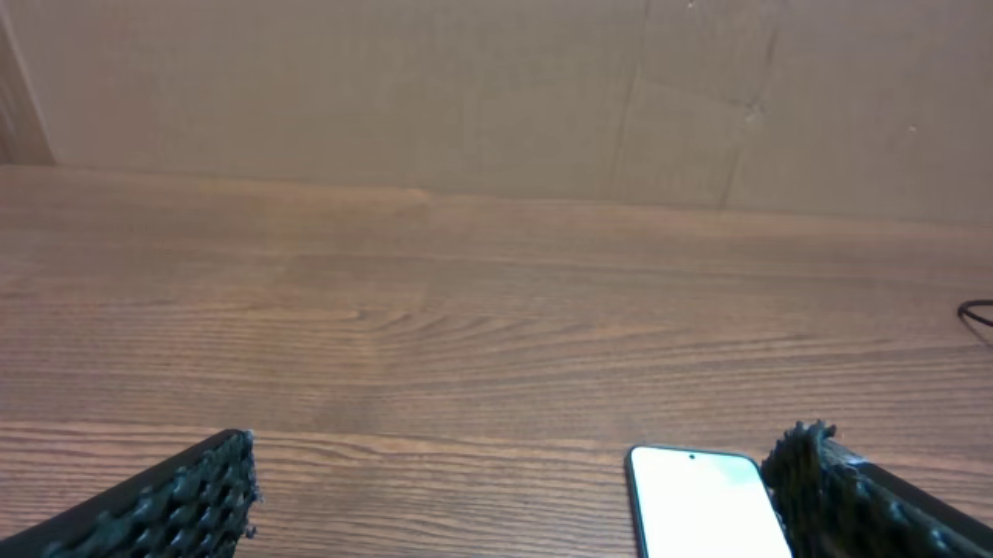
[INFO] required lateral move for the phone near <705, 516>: Right
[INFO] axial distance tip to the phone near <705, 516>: 11.0cm
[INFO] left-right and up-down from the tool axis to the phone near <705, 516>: 10.9cm to the right, then 15.4cm down
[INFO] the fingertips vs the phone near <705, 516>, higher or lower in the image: Higher
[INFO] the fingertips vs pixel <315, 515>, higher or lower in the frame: Higher
